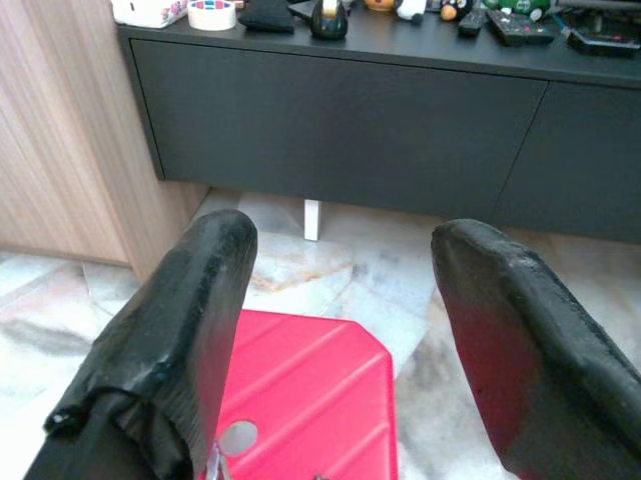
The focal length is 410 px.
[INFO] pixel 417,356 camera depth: 89.0 cm.
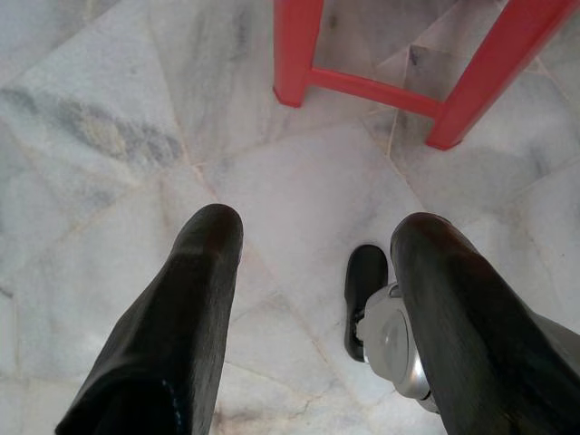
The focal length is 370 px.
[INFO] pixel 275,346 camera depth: 64.8 cm.
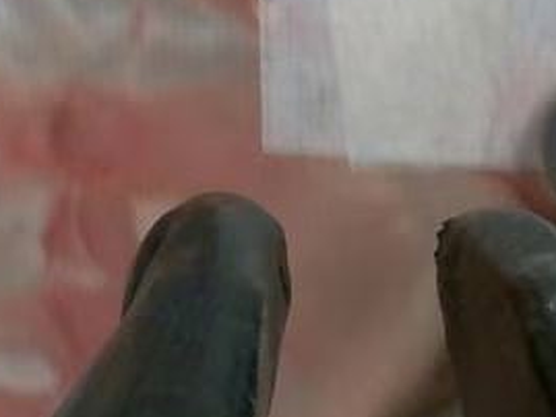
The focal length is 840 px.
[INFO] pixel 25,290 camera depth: 15.5 cm.
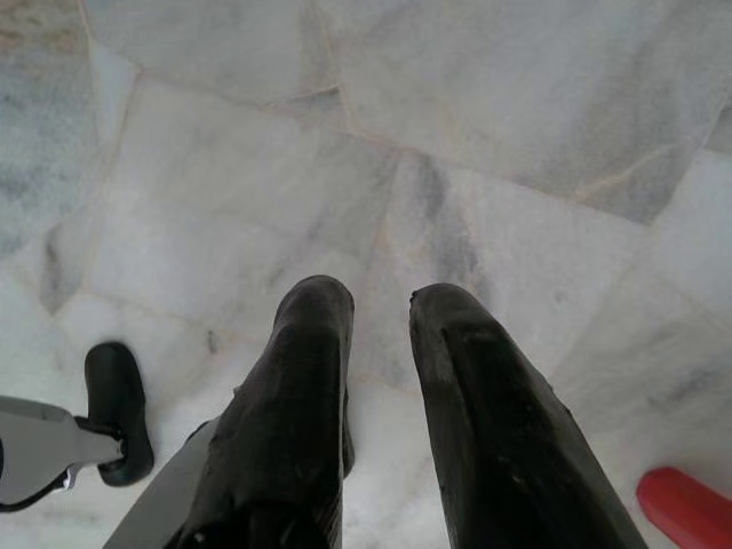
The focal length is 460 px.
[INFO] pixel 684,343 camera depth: 63.3 cm.
